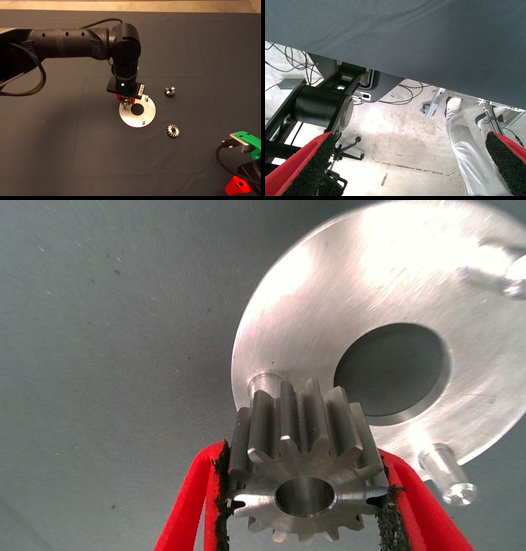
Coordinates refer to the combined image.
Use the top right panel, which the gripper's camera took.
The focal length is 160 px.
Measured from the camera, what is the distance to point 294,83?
4.057 ft

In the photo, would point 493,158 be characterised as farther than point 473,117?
No

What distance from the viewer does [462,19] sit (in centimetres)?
15.1

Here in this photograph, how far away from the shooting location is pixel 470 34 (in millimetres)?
160

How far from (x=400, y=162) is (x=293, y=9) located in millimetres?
2068

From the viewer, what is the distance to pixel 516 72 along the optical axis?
0.596ft

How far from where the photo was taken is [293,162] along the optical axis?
2.67 inches

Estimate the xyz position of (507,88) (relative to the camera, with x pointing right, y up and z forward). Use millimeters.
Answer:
(140, 16, 198)

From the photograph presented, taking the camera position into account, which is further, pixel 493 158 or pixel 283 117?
pixel 283 117

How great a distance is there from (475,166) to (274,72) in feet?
5.20

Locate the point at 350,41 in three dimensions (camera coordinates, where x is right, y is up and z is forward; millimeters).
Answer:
(-52, 68, 178)

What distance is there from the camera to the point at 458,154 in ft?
3.17

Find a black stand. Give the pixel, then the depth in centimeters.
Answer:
(321, 108), 46.5 centimeters

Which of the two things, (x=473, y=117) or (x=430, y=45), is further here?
(x=473, y=117)

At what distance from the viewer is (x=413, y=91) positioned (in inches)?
49.97

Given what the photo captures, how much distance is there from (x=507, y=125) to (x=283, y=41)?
62.40 inches

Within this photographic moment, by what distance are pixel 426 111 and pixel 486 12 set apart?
1.24 meters

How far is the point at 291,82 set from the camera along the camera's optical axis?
1245mm
